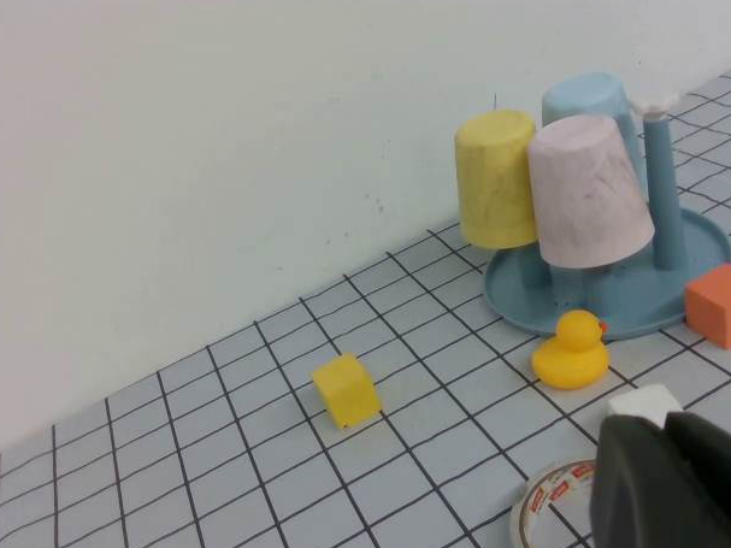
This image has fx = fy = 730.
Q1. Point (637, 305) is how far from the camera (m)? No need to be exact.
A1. 0.53

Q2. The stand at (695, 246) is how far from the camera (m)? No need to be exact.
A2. 0.56

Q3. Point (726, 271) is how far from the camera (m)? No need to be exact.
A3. 0.48

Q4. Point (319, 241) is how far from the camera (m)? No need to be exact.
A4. 0.68

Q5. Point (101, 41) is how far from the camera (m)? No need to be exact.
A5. 0.54

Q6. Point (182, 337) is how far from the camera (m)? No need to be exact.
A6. 0.66

